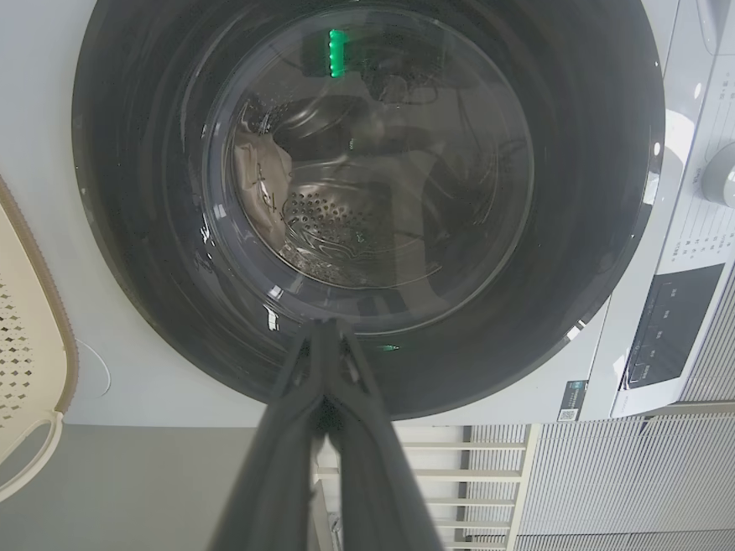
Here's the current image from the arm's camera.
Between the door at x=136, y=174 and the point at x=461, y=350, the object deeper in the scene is the point at x=461, y=350.
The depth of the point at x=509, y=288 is 40.7 cm.
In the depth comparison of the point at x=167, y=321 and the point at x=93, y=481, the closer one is the point at x=167, y=321.
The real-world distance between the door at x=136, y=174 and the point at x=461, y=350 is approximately 35.6 cm.
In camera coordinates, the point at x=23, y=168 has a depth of 36.9 cm.
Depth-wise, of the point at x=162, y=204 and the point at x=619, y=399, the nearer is the point at x=162, y=204.
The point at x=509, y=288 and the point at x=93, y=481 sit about 71.0 cm from each other.
